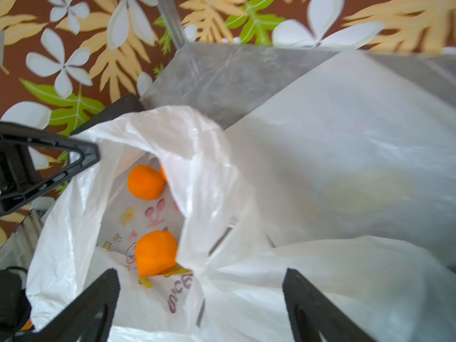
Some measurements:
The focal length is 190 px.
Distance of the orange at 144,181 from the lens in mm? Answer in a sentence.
The picture puts the orange at 144,181 at a depth of 375 millimetres.
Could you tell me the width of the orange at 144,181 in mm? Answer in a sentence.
A grasp on the orange at 144,181 requires a jaw opening of about 72 millimetres.
